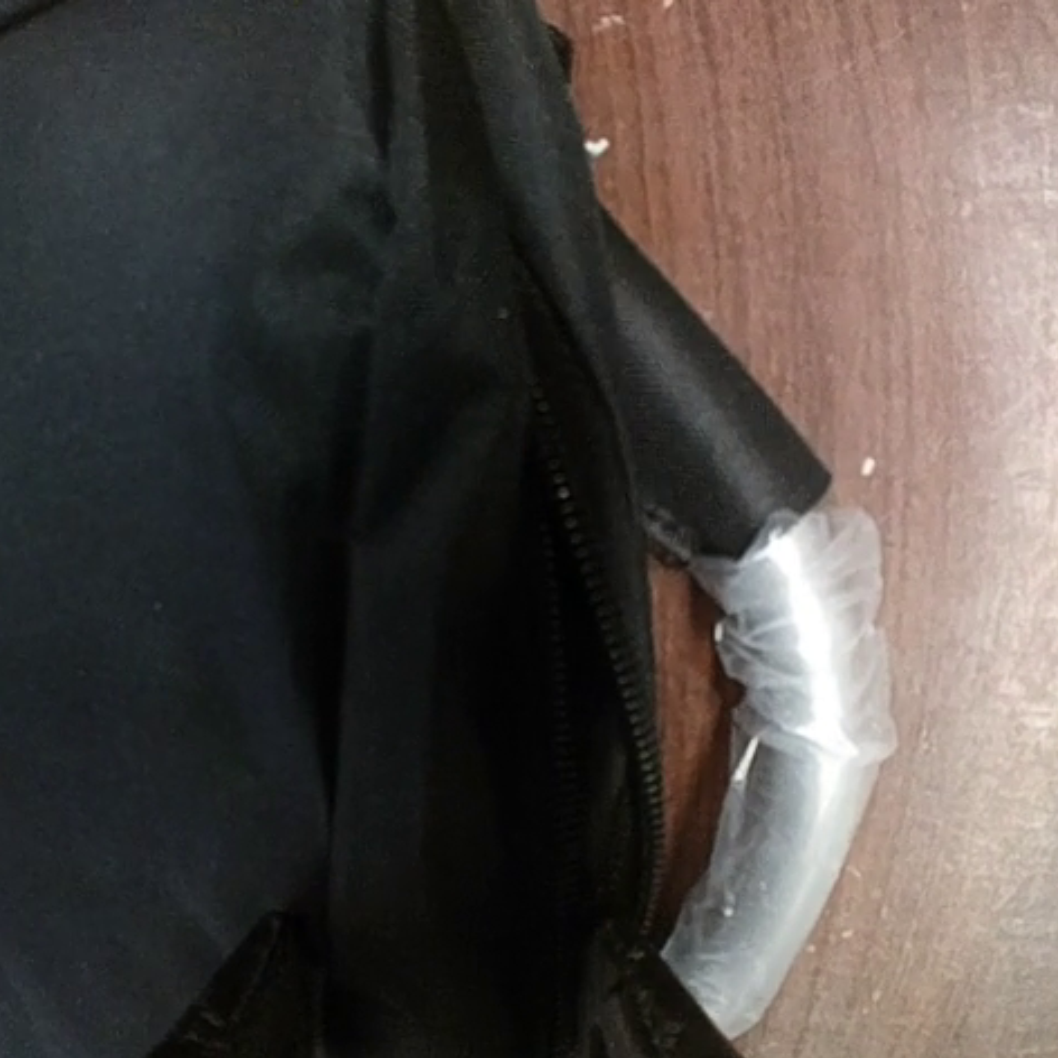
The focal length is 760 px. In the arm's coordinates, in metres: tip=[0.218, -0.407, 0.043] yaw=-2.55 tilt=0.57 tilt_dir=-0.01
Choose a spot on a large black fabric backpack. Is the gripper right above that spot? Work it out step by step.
Large black fabric backpack: pixel (207, 404)
Spot straight below the gripper: (446, 951)
Offset right in the image ≈ -0.038 m
Offset up in the image ≈ 0.074 m
Image right, in the arm's axes = (cos(yaw), sin(yaw)) = (cos(-2.55), sin(-2.55)) = (-0.830, -0.558)
Image up, in the arm's axes = (-sin(yaw), cos(yaw)) = (0.558, -0.830)
Move = offset right · image right + offset up · image up = -0.038 · (-0.830, -0.558) + 0.074 · (0.558, -0.830) = (0.073, -0.040) m
Goal = tip + move = (0.218, -0.407) + (0.073, -0.040) = (0.291, -0.447) m
Length of the move = √(0.073² + (-0.040)²) = 0.083 m
Lined up (within 0.02 m)? 0.083 ≥ 0.02, so no
